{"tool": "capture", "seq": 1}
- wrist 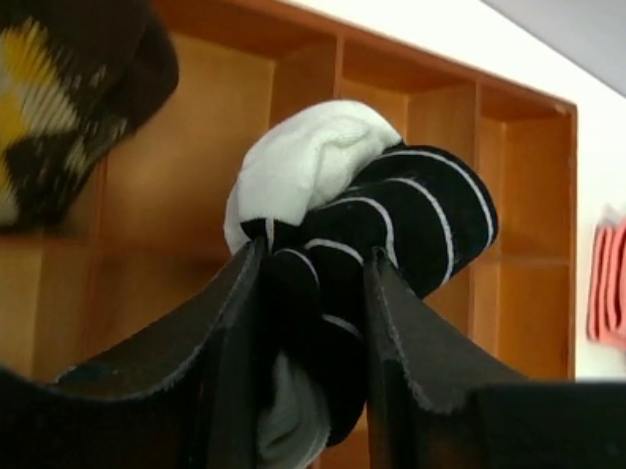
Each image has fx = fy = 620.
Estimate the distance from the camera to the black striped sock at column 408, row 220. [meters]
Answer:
Approximately 0.144 m.
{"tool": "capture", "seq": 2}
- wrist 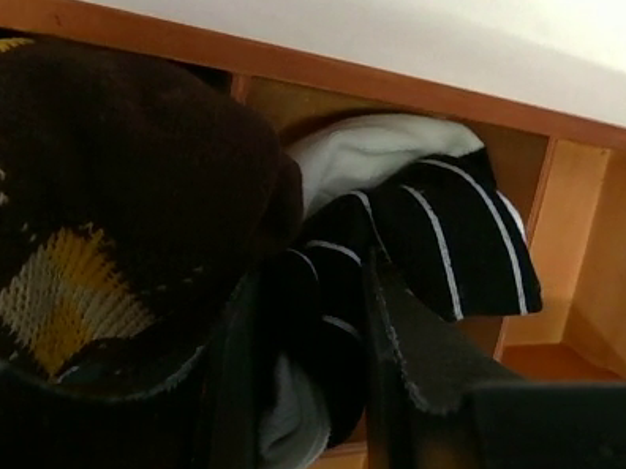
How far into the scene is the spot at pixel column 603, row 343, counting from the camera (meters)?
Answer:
Approximately 0.234 m.
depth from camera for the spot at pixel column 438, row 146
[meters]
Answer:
Approximately 0.157 m.
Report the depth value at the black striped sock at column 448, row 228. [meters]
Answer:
Approximately 0.146 m.
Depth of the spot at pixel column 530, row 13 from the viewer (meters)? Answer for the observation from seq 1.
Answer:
Approximately 0.359 m.
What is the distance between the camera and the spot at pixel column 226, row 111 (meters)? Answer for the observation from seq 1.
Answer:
Approximately 0.249 m.
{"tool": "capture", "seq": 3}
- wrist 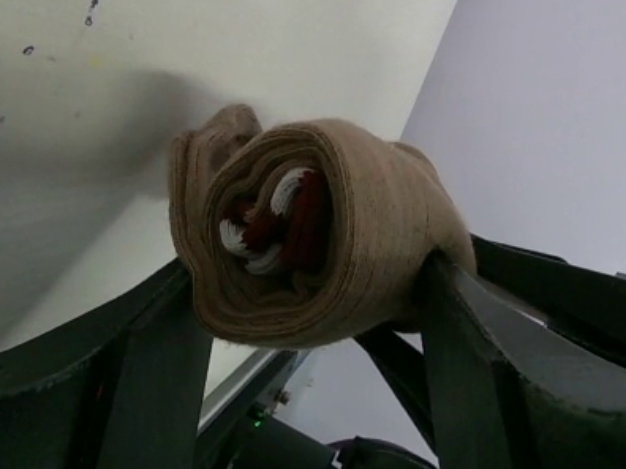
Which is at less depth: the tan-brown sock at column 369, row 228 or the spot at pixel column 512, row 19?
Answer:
The tan-brown sock at column 369, row 228.
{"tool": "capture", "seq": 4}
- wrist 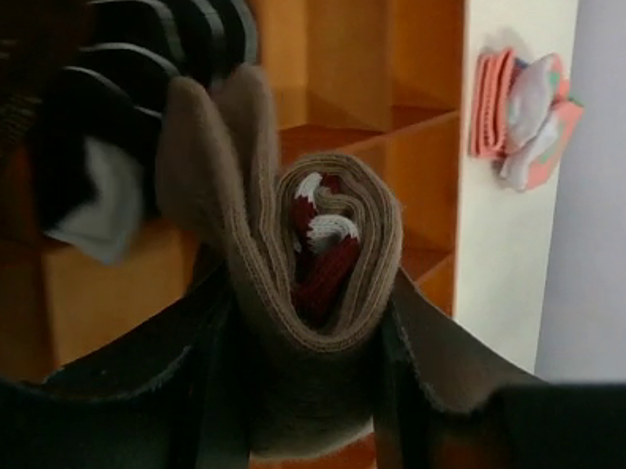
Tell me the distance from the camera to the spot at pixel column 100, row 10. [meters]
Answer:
Approximately 0.150 m.
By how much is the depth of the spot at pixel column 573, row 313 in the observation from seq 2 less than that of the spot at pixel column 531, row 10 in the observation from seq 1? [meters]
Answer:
0.109 m.
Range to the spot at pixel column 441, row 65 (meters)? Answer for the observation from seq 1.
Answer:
Approximately 0.264 m.
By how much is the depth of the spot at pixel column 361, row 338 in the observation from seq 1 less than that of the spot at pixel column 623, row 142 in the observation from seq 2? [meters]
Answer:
0.041 m.
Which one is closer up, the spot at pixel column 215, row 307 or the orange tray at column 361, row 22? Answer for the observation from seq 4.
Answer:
The spot at pixel column 215, row 307.
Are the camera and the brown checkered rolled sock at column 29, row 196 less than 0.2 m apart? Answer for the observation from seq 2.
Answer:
Yep.
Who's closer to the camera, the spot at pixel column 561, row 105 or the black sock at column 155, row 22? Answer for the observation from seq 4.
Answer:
The black sock at column 155, row 22.
